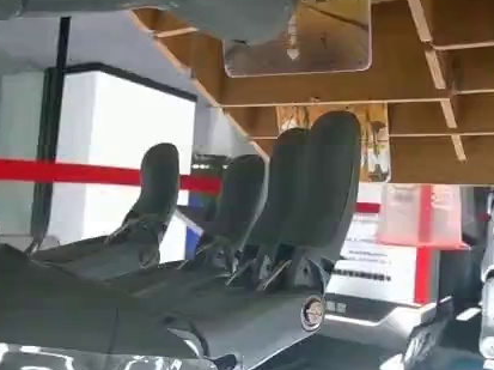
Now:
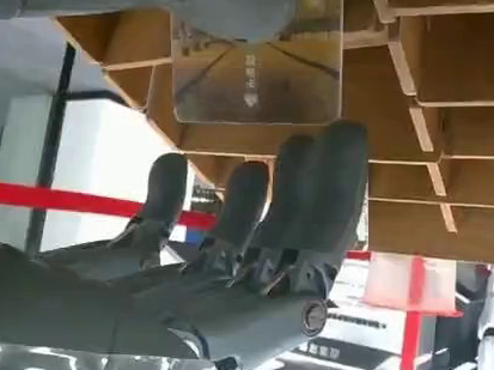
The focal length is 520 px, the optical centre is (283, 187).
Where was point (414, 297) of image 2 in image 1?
[423, 235]
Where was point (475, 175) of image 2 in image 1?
[481, 107]
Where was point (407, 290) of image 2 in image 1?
[416, 230]
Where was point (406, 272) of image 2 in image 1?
[415, 213]
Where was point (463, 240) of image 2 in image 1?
[471, 165]
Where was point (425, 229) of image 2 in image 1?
[438, 160]
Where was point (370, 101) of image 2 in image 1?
[388, 49]
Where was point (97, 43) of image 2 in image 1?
[150, 14]
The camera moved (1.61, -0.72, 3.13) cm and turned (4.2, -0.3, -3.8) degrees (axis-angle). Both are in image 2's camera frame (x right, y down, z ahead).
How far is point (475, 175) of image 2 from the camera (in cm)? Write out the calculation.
Match in image 1: (481, 107)
Lens distortion: small
Corrected for the turn = (481, 107) rotated by (-4.2, 0.3, 3.8) degrees = (486, 159)
Disparity in y = 159 - 175 = -16 px
Pixels from centre = 159 - 187 = -28 px
Depth = (focal length * move down - pixels from centre * move ahead) / disparity = (520 * (-0.72) - (-28) * 3.13) / (-16) = (-374.4 - (-87.64)) / (-16) = -286.76 / (-16) = 17.9 cm
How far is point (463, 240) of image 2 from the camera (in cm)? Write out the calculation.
Match in image 1: (471, 165)
Lens distortion: small
Corrected for the turn = (471, 165) rotated by (-4.2, 0.3, 3.8) degrees = (474, 216)
Disparity in y = 216 - 240 = -24 px
Pixels from centre = 216 - 187 = 29 px
Depth = (focal length * move down - pixels from centre * move ahead) / disparity = (520 * (-0.72) - 29 * 3.13) / (-24) = (-374.4 - 90.77) / (-24) = -465.17 / (-24) = 19.4 cm
